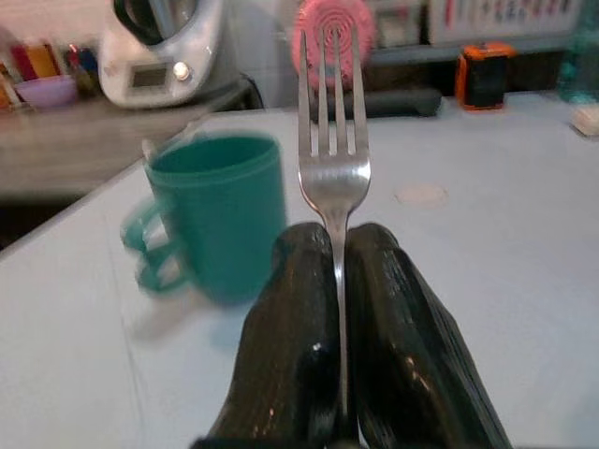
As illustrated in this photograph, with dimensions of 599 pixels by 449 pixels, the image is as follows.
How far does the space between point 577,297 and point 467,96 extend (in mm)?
419

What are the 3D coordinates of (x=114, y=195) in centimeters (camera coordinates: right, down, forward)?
(-20.9, -2.7, 43.1)

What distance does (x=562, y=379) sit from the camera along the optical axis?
17.7cm

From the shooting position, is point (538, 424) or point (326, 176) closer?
point (326, 176)

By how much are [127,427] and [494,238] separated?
26.2cm

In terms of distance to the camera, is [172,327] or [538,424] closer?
[538,424]

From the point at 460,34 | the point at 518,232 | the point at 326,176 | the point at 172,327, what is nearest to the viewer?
the point at 326,176

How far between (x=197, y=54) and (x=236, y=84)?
171 mm

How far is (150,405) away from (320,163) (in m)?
0.15

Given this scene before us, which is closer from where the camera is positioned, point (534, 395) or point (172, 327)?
point (534, 395)

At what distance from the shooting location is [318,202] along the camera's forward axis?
0.11 m

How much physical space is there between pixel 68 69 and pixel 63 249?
3.264 feet

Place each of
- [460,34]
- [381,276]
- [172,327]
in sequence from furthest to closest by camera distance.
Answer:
[460,34]
[172,327]
[381,276]

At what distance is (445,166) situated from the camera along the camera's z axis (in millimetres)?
403

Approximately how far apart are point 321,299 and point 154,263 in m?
0.16

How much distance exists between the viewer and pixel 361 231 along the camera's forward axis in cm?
8.8

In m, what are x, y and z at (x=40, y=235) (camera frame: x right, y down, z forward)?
(-0.250, 0.015, 0.368)

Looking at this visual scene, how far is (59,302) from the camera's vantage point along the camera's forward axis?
268 millimetres

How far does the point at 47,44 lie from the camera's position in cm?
105.3

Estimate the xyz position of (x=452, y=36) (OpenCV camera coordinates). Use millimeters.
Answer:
(251, -298, 614)

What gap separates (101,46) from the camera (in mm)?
870

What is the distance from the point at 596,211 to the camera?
0.977ft

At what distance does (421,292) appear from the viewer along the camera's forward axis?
6.7 cm
